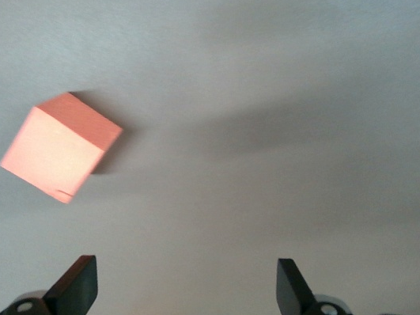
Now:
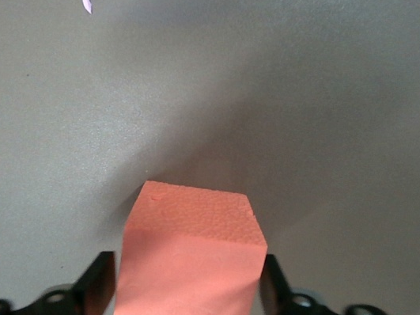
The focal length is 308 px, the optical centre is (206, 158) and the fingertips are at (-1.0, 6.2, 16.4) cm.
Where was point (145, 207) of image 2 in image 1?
[53, 104]
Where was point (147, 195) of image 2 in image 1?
[60, 99]
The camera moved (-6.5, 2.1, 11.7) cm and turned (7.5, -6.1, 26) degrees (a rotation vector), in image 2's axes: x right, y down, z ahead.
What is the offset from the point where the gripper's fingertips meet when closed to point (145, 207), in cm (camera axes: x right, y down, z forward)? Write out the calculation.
Same point in image 1: (53, 104)
Lens distortion: too large to triangulate
Estimated depth: about 14.4 cm
Right of the camera = (x - centre x) * depth / focal length = (145 - 206) * 14.4 / 308 = -2.9 cm
Down from the camera = (y - centre y) * depth / focal length = (207 - 158) * 14.4 / 308 = 2.3 cm
From the fingertips = (right, down, depth) - fingertips = (-2.9, 2.3, 14.4) - (-1.0, 6.2, 16.4) = (-1.9, -3.9, -2.0) cm
Between the fingers? no
